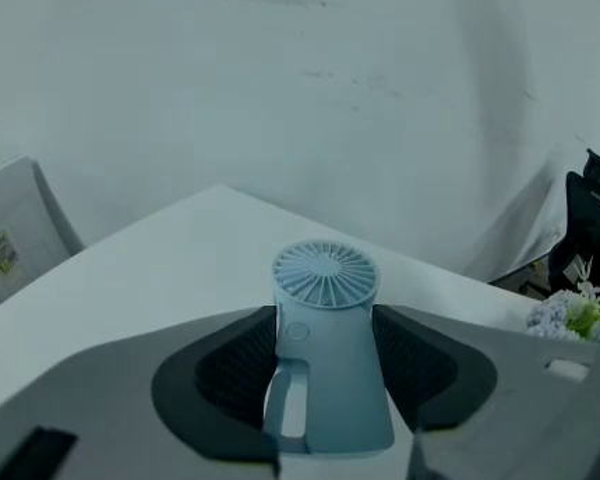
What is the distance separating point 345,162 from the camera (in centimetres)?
40.4

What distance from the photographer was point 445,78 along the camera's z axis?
0.980 ft

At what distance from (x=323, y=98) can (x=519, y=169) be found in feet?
2.73

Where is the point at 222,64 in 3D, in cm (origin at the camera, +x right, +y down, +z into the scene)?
(-13.2, -26.6, 25.5)

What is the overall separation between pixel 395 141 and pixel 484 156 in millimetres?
356

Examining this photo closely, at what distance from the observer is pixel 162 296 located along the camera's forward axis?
0.18 metres

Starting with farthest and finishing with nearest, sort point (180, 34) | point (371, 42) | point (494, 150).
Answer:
point (494, 150) > point (371, 42) > point (180, 34)

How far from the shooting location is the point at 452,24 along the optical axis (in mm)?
217

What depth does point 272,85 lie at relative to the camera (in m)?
0.29

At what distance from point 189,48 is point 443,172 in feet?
2.05

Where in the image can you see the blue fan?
(325, 357)

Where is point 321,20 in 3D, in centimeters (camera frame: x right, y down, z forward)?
(2.3, -34.4, 22.2)

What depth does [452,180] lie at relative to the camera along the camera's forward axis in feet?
1.61

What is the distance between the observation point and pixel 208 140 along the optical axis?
1.095ft

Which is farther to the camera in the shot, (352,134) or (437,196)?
(437,196)

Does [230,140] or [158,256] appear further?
[230,140]

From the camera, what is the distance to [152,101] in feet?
0.89

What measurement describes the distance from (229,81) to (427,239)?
0.71m
